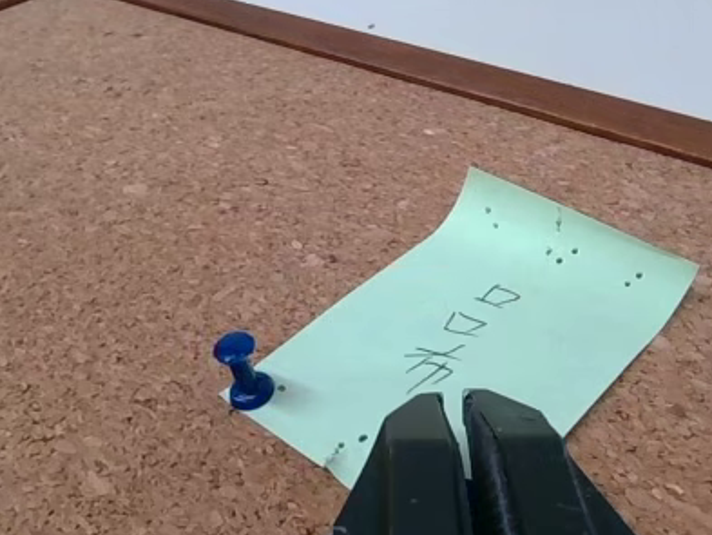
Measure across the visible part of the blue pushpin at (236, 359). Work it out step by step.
Actual span: about 1.4 cm
Edge pixels: (225, 334), (258, 407)
Span in pixels = sqrt((258 - 225)^2 + (407 - 334)^2) = 80 px
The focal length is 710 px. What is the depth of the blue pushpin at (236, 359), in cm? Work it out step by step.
Depth = focal length * actual span / span in pixels = 710 * 1.4 / 80 = 12.4 cm
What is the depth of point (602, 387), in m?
0.120
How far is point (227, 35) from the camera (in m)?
0.237
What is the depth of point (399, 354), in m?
0.127
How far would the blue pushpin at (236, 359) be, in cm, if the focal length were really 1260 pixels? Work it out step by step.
Depth = focal length * actual span / span in pixels = 1260 * 1.4 / 80 = 22.1 cm
